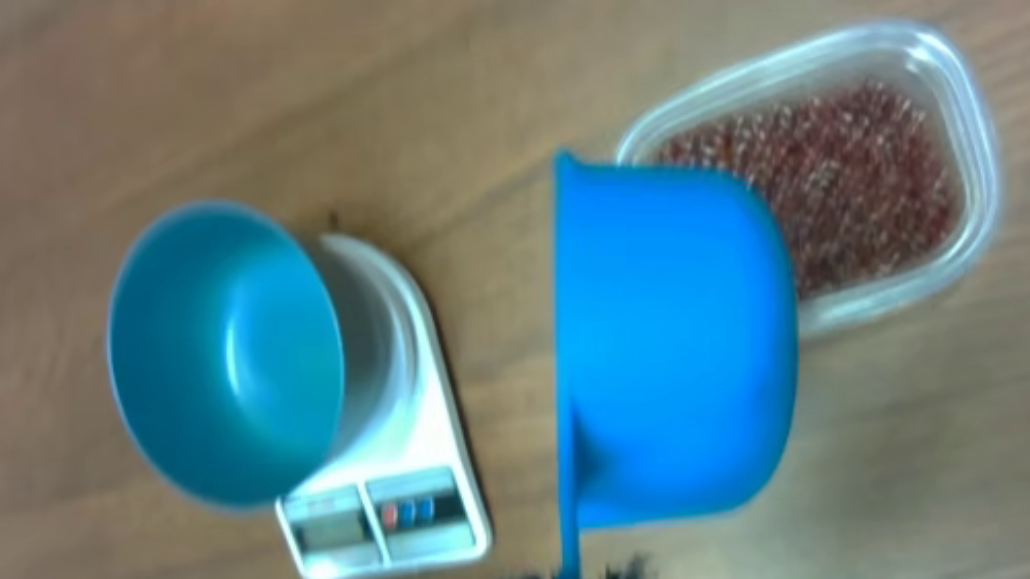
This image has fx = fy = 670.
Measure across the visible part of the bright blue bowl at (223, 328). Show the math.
Actual size ~ 16.7 cm
Opposite edges: (200, 202), (251, 505)
Size in the image = sqrt((251 - 200)**2 + (505 - 202)**2) = 307 px
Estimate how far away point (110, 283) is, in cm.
52.1
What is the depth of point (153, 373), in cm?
40.1
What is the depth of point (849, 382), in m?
0.357
